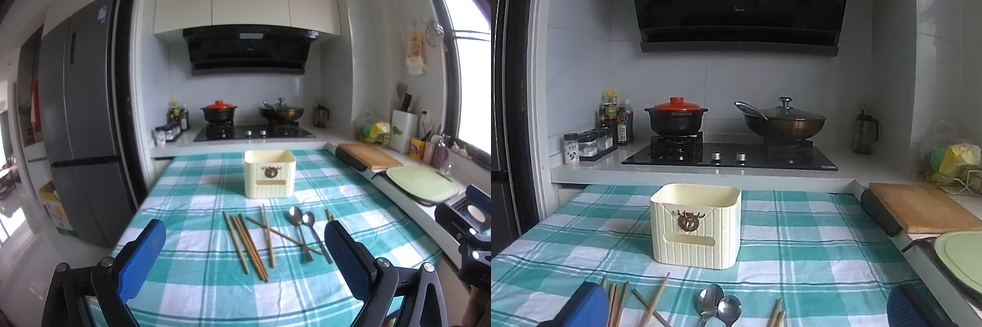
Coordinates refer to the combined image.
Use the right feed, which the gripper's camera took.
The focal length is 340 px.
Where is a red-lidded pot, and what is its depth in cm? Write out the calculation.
Location: (675, 117)
Opposite edges: (650, 116), (702, 116)
Apparent size = 702 − 650 = 52 px
Physical size ≈ 20.6 cm
Depth = focal length × physical size / apparent size = 340 × 20.6 / 52 = 134.7 cm
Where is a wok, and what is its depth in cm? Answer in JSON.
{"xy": [785, 125], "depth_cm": 118.9}
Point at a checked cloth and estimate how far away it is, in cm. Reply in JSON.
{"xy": [808, 244], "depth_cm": 73.6}
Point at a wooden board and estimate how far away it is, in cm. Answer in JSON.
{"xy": [929, 208], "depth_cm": 72.6}
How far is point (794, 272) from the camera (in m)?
0.617
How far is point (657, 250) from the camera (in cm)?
62.8
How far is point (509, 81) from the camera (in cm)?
90.4
